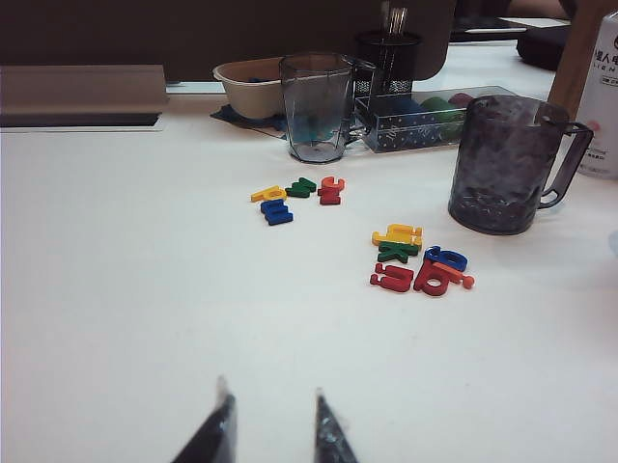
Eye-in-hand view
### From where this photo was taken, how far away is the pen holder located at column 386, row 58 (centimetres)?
57.8 cm

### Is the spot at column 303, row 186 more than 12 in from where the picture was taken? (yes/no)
yes

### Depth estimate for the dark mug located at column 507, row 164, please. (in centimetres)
34.4 cm

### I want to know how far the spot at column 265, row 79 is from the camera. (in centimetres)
61.9 cm

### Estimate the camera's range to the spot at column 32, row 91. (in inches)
24.5 in

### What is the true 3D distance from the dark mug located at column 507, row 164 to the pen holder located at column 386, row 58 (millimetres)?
297 mm

